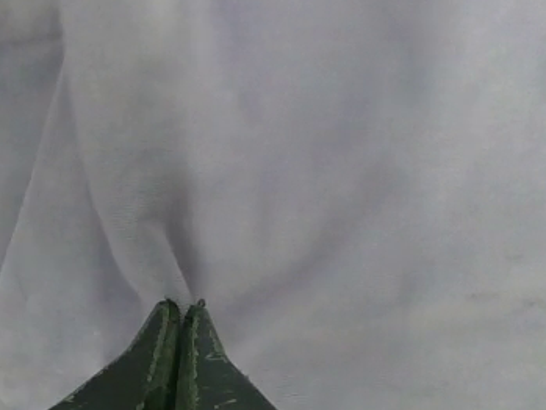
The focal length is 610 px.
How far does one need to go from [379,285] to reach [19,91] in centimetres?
10.9

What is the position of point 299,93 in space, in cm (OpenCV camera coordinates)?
(0.6, -2.8, 15.9)

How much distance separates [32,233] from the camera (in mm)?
165

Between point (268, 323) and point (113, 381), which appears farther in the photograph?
point (268, 323)

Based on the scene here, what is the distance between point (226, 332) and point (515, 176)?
0.278ft

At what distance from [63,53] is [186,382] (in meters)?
0.102

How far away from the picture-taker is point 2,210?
16.5 centimetres

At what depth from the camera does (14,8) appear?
0.155 m

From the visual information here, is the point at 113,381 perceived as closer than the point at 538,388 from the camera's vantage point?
Yes

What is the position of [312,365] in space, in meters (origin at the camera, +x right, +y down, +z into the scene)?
(0.011, 0.044, 0.168)

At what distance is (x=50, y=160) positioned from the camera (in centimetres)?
16.2

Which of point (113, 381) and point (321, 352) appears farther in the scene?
point (321, 352)

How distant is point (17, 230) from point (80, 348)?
0.038m

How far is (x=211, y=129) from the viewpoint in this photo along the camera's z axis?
158mm

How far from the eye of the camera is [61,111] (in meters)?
0.160

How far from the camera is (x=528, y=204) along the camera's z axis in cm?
16.1

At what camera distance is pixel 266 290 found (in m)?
0.164

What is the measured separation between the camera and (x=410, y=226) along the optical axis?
0.532 ft

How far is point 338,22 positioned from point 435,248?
0.204 feet

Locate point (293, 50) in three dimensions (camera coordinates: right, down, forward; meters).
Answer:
(0.005, -0.038, 0.158)
